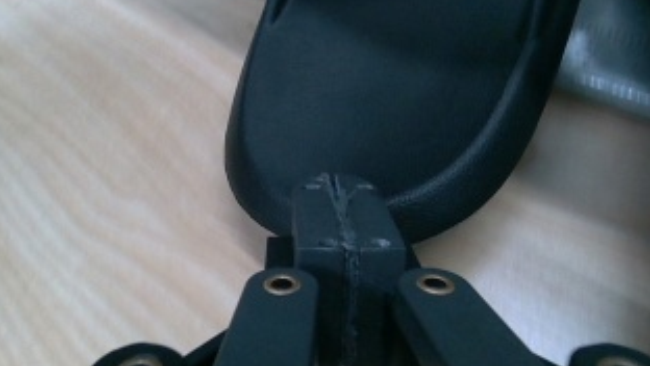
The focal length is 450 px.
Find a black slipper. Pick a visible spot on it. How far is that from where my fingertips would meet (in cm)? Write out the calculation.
Where the fingertips would meet: at (330, 223), depth ≈ 11.2 cm
Black slipper: at (401, 65), depth ≈ 13.4 cm
Ahead = object depth − fingertip depth = 13.4 − 11.2 = 2.2 cm
Right of the fingertips ≈ 2.3 cm
Down from the fingertips ≈ -4.5 cm
Straight-line distance = √(ahead² + right² + down²) = √(2.2² + 2.3² + (-4.5)²) = 5.5 cm
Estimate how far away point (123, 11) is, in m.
0.253
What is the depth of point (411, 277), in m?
0.075
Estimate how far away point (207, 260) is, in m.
0.151
